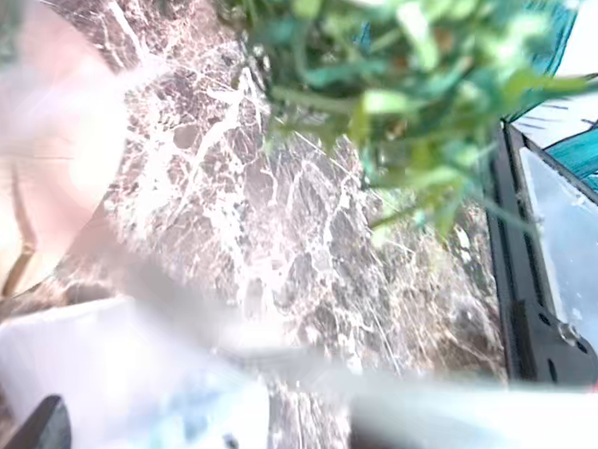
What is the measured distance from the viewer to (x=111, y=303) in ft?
0.61

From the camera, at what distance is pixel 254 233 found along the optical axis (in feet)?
0.82

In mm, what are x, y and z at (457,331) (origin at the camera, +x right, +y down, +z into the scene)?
(88, 55, 323)

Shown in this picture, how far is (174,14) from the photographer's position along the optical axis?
28.3cm

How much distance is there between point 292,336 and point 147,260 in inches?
3.03

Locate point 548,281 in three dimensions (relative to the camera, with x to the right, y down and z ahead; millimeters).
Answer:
(180, 35, 417)

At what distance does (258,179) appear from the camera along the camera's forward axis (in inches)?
10.61

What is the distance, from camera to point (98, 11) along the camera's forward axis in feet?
0.80

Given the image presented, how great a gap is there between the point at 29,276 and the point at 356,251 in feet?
0.60

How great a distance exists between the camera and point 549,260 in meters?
0.43

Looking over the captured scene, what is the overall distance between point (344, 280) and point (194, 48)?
0.502 feet

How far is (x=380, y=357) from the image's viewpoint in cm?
27.2

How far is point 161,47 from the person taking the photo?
0.26 meters

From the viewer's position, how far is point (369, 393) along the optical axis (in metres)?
0.26

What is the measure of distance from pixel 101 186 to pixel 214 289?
2.78 inches

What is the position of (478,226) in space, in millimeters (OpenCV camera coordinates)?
(127, -3, 394)

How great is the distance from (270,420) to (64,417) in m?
0.13

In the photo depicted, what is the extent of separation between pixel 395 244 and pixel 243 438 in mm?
159
